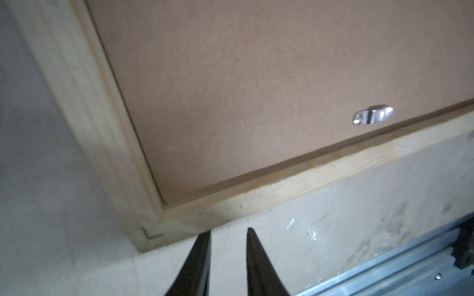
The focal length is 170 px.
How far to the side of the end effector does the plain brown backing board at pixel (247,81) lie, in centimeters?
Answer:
It comes to 1.1 cm right.
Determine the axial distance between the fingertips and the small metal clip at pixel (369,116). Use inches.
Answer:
Approx. 1.7 in.
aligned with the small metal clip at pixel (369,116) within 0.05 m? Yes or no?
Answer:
no
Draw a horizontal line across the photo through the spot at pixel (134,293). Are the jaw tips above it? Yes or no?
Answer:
Yes.
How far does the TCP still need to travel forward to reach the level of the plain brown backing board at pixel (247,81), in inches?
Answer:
About 1.1 in, forward only.
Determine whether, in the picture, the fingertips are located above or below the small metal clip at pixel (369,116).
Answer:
The fingertips appear below the small metal clip at pixel (369,116) in the picture.
